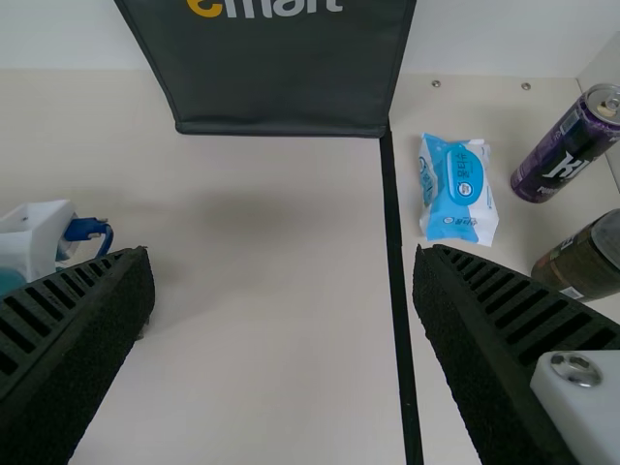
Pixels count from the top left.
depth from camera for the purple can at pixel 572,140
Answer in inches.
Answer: 15.9 in
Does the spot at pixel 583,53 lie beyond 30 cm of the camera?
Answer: Yes
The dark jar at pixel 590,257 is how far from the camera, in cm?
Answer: 35.5 cm
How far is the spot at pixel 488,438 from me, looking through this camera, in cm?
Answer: 6.9 cm
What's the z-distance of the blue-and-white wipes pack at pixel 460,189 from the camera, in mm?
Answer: 443 mm
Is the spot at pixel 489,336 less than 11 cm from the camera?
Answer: Yes
